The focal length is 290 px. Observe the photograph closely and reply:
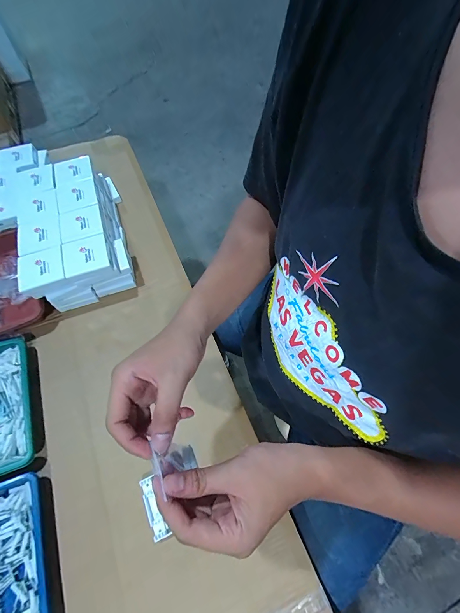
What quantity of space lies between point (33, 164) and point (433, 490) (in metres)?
0.90

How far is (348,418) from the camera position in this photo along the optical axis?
31.1 centimetres

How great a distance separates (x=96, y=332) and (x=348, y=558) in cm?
58.1

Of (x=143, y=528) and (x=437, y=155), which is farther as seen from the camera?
(x=143, y=528)

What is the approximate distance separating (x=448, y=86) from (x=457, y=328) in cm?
14.0

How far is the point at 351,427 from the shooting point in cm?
31.1

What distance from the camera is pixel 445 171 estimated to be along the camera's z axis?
0.17 meters

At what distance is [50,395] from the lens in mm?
533

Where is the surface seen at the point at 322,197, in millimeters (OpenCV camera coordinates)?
(79, -94, 247)

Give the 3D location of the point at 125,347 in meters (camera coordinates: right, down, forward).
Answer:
(-0.214, 0.085, 0.594)

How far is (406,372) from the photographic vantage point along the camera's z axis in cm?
21.4

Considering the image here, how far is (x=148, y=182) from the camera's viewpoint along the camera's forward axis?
1.56 m

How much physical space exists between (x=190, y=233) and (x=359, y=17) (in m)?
1.43

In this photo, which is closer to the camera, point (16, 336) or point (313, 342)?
point (313, 342)

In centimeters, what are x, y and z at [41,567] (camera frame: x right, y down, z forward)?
(-27.2, 37.6, 41.6)

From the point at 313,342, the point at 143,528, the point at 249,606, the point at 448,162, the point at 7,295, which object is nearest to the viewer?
the point at 448,162

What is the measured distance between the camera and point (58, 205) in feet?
1.96

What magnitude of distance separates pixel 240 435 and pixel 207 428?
6.0 centimetres

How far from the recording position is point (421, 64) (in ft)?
0.57

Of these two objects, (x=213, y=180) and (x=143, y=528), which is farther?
(x=213, y=180)

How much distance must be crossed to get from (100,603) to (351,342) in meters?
0.53

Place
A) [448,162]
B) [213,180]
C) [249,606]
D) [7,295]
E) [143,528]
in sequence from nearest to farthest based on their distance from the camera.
[448,162]
[249,606]
[143,528]
[7,295]
[213,180]

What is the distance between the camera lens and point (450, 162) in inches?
6.70
